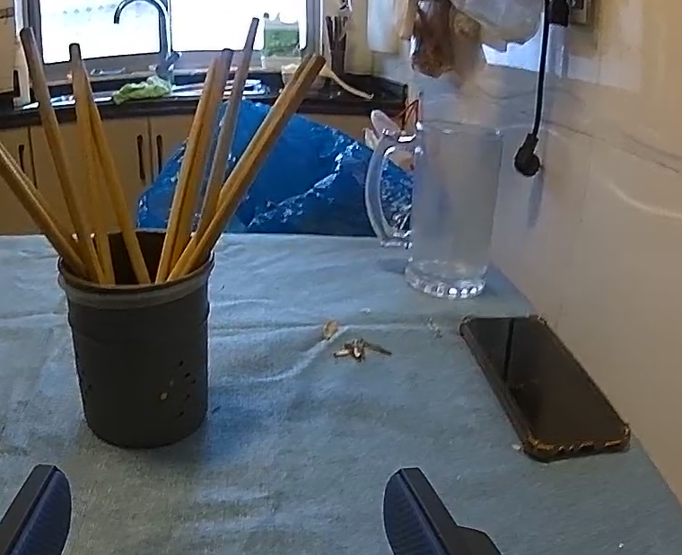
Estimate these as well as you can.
> Give me the range from the camera to the dark grey utensil holder at (139, 356). Answer in a sentence.
It's about 0.256m away.
> Length of the straight line joining the black phone at (541, 385) and the dark grey utensil holder at (139, 356)? Tell me briefly.
About 0.266m, straight-line.
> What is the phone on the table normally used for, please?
Making calls and sending messages
> Is pixel (91, 534) further away from the camera than pixel (352, 20)?
No.
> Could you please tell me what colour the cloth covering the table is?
The cloth on the table is light blue.
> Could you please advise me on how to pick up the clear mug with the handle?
Grip the handle firmly and keep it upright
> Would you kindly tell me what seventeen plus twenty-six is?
Forty-three
> Please tell me the depth of the black phone at (541, 385) as seen from the camera. Answer in a sentence.
It's roughly 0.363m from the lens.
